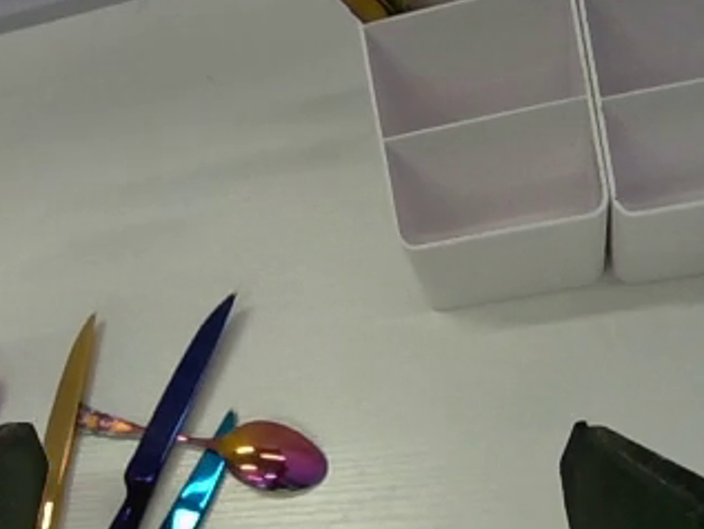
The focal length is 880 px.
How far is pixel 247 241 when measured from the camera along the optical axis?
51.1cm

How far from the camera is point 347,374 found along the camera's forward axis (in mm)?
456

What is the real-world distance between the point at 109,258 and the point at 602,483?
1.454 feet

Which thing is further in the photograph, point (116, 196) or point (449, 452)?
point (116, 196)

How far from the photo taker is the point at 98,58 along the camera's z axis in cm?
61.5

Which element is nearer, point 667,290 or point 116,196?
point 667,290

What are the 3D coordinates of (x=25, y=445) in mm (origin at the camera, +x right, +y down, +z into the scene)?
(-53, 29, 138)

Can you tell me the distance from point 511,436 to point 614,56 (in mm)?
188

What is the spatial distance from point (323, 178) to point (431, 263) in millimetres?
129

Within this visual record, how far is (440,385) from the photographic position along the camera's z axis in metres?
0.441

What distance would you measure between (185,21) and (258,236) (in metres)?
0.191

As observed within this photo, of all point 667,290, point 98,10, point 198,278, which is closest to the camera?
point 667,290

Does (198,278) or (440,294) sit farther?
(198,278)

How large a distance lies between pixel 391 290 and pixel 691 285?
149 mm

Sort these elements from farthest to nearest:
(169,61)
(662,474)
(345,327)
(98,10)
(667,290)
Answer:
(98,10) → (169,61) → (345,327) → (667,290) → (662,474)

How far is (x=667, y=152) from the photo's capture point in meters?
0.420

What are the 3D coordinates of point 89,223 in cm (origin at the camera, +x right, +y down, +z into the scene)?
(-16.6, -2.6, 54.7)

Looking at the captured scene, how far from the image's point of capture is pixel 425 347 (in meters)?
0.452

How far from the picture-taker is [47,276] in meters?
0.535

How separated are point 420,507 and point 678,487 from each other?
319 mm

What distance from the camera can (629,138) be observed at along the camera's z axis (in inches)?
16.11

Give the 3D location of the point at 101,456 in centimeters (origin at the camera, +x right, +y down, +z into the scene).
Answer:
(-13.8, 10.5, 46.8)

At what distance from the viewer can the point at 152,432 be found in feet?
1.510
